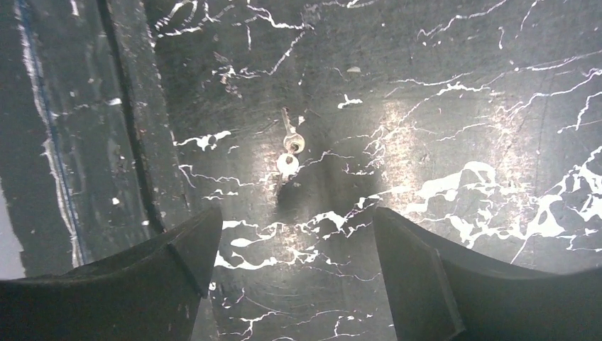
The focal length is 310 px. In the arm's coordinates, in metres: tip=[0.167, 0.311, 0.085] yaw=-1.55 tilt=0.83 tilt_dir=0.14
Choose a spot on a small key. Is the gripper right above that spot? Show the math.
Small key: pixel (293, 141)
Going straight down, the gripper lands at: (310, 195)
Error right in the picture: about -0.011 m
Error up in the picture: about 0.038 m
Picture right, in the arm's axes = (cos(yaw), sin(yaw)) = (cos(-1.55), sin(-1.55)) = (0.021, -1.000)
Picture up, in the arm's axes = (-sin(yaw), cos(yaw)) = (1.000, 0.021)
Move = error right * picture right + error up * picture up = -0.011 * (0.021, -1.000) + 0.038 * (1.000, 0.021) = (0.038, 0.012) m
Goal = tip + move = (0.167, 0.311) + (0.038, 0.012) = (0.205, 0.323) m
Length of the move = sqrt(0.038^2 + 0.012^2) = 0.040 m
Lined up (within 0.02 m)? 0.040 >= 0.02, so no
